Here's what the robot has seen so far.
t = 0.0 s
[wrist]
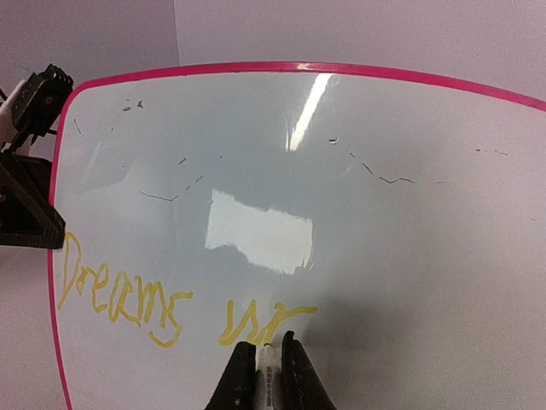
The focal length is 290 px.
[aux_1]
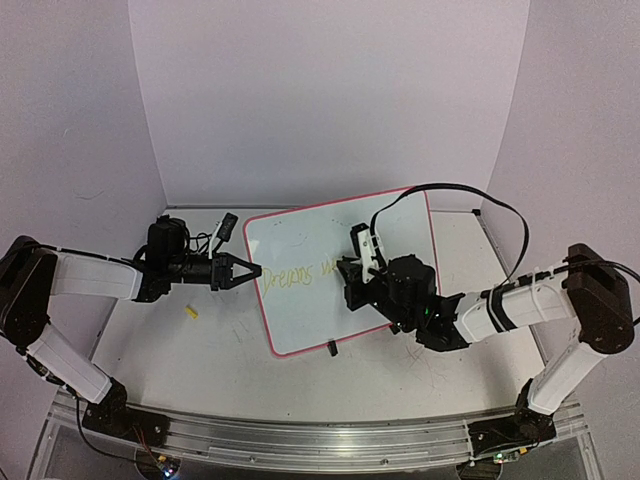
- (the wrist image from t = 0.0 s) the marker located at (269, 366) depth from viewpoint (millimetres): 81
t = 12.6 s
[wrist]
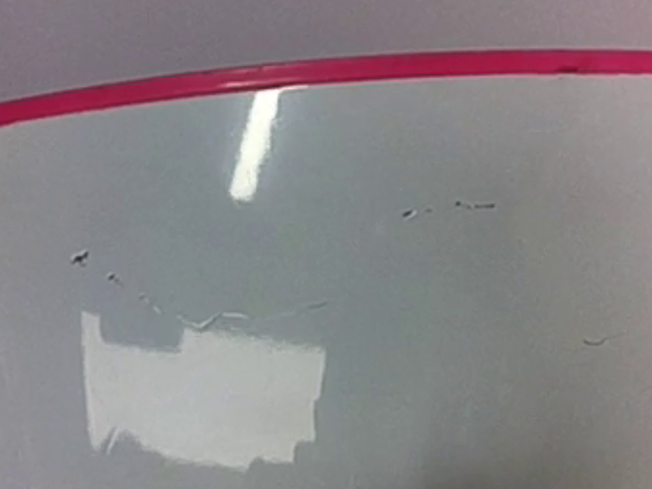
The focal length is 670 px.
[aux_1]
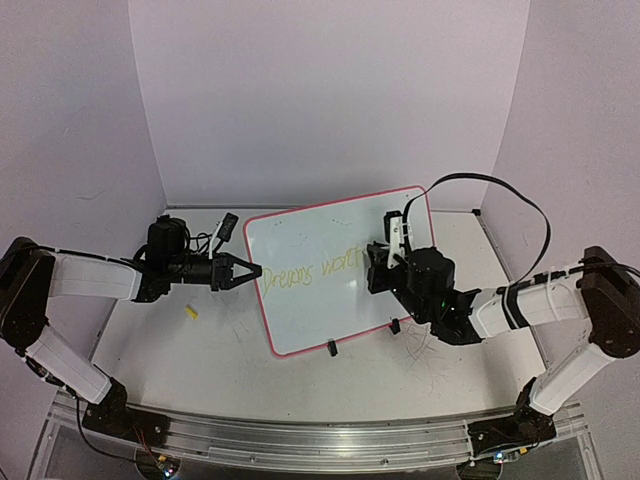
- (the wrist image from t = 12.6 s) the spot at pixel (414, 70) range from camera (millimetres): 145
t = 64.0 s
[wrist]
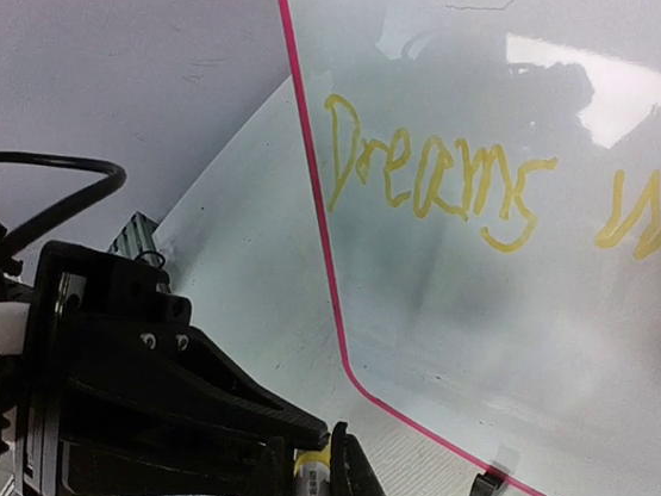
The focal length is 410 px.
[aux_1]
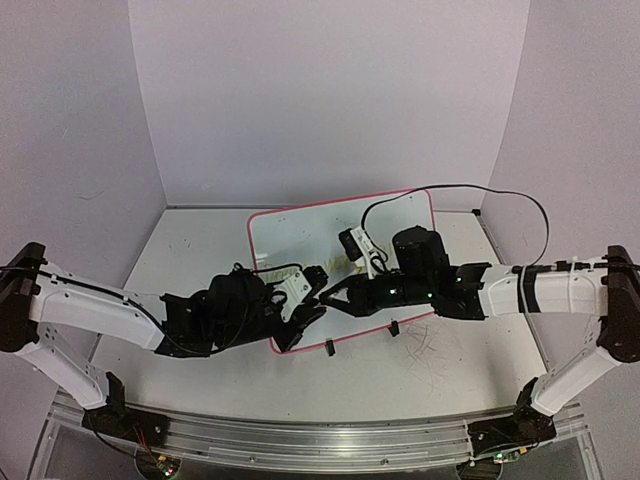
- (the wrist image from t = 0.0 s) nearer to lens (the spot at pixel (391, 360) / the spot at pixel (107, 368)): spot at pixel (391, 360)
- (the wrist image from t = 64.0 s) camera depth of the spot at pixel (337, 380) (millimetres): 321
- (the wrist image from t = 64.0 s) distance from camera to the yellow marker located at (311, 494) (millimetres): 71
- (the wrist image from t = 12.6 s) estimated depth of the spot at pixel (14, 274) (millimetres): 147
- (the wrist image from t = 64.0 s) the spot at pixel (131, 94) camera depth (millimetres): 534
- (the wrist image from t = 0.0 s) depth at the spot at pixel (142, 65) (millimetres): 658
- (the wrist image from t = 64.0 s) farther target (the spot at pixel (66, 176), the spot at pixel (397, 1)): spot at pixel (66, 176)
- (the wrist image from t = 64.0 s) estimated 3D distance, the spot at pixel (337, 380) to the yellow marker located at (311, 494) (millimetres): 257
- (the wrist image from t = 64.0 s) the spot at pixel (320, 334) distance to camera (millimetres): 352
